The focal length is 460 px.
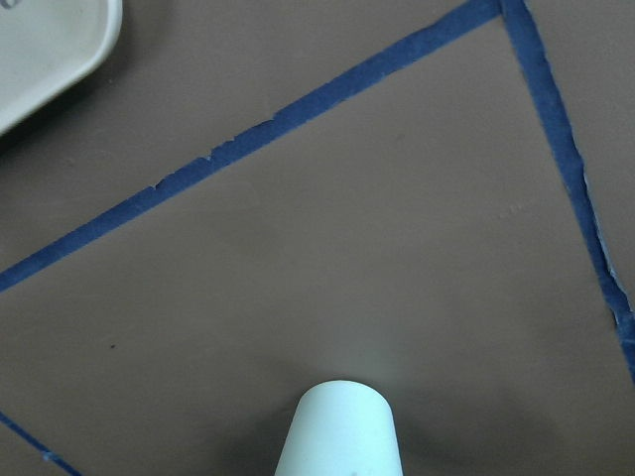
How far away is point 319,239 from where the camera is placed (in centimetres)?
22.1

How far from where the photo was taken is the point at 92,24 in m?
0.172

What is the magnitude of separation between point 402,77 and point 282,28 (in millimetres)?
49

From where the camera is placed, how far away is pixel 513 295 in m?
0.227

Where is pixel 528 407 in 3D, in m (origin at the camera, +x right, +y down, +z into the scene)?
(0.122, 0.097, 0.267)

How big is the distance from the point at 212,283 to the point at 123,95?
10.0 centimetres

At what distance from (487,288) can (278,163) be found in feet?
0.388

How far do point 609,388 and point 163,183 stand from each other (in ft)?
0.851

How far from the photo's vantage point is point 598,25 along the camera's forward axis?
0.534 ft

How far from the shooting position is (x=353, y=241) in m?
0.220

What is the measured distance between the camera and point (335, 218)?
0.214 meters

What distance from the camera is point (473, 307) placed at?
23.4cm

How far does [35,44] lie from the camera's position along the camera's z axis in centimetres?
18.1

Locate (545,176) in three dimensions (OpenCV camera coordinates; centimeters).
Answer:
(9.5, -2.7, 19.4)

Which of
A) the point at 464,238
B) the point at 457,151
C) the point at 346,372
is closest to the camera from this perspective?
the point at 457,151

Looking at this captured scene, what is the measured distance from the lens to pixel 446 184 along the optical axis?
0.200m

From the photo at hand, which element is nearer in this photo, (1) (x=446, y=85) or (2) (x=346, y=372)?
(1) (x=446, y=85)

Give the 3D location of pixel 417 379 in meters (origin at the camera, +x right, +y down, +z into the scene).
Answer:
(0.057, 0.079, 0.264)

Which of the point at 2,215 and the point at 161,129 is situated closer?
the point at 161,129

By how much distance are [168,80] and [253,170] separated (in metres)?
0.050

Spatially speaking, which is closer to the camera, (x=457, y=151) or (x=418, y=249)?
(x=457, y=151)

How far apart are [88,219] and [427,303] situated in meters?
0.174

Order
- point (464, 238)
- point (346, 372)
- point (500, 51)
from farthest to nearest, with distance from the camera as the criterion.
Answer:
point (346, 372)
point (464, 238)
point (500, 51)
